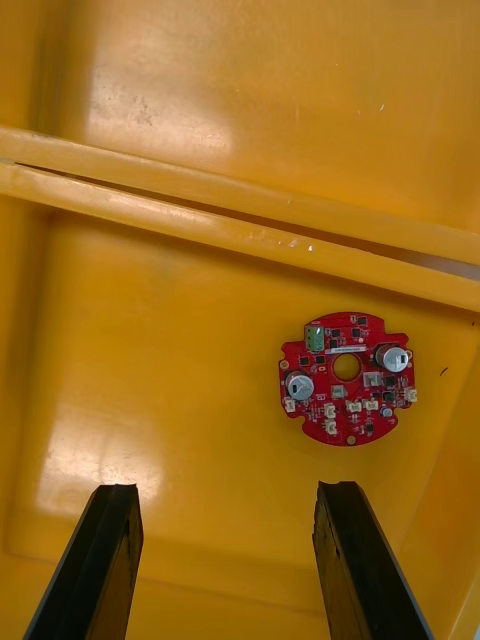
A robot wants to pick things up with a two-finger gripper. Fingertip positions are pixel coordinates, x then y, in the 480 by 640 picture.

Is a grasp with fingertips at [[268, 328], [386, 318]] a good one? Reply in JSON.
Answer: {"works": true}

